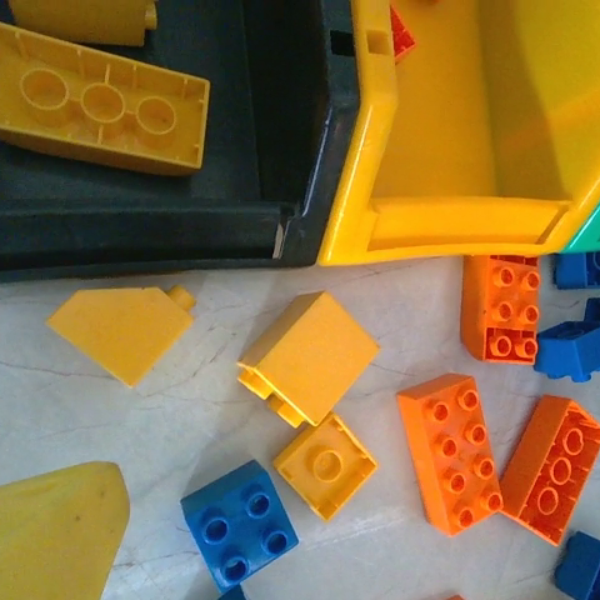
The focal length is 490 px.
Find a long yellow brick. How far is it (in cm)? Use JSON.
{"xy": [93, 99], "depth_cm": 15.6}
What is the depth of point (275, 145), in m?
0.176
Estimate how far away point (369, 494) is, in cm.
21.6
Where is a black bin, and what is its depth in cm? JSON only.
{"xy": [163, 213], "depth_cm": 14.4}
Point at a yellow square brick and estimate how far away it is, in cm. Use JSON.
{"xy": [324, 465], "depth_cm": 19.8}
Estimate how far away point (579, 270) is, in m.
0.249
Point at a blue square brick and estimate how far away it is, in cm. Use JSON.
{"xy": [239, 523], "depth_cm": 17.3}
